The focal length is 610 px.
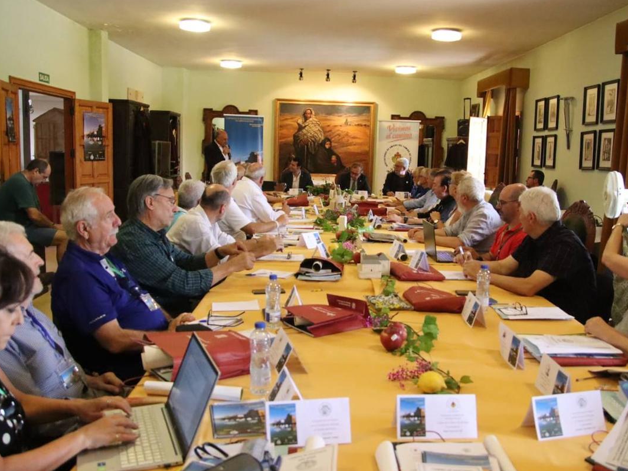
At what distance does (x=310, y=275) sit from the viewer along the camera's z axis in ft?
11.4

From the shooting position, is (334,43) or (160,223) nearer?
(160,223)

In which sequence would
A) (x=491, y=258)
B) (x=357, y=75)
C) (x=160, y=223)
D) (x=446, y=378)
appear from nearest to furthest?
(x=446, y=378)
(x=160, y=223)
(x=491, y=258)
(x=357, y=75)

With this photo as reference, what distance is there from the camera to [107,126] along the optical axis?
28.5 ft

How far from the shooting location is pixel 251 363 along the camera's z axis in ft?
6.23

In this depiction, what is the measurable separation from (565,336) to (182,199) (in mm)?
3381

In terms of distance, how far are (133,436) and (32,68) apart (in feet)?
21.6

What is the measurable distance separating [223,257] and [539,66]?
22.1 ft

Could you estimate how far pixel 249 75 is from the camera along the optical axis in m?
12.9

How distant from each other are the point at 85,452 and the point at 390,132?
11.5 metres

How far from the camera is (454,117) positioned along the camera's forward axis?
13191 millimetres

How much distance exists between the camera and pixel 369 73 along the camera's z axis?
12586mm

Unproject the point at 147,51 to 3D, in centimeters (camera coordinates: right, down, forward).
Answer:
(-284, -315, 1051)

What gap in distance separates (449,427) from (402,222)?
4.81 meters

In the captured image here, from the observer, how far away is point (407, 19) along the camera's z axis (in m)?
7.11

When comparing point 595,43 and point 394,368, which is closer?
point 394,368

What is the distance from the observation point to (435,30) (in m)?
7.62

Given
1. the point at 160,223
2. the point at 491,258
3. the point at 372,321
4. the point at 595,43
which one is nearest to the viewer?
the point at 372,321

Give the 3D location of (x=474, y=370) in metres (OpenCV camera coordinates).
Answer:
(0.54, 0.45, 2.04)

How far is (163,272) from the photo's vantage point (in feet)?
10.4

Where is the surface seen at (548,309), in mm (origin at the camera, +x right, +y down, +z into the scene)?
(1092, 345, 2821)

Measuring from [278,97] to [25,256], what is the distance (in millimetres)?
11305
